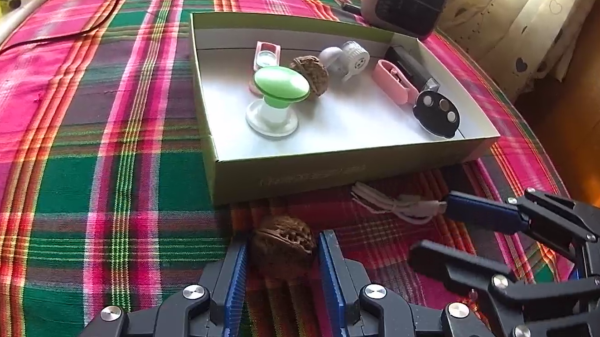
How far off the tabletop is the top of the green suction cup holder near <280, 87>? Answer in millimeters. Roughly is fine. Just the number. 36
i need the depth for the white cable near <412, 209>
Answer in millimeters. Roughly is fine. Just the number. 159
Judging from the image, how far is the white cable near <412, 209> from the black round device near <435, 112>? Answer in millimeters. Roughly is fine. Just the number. 103
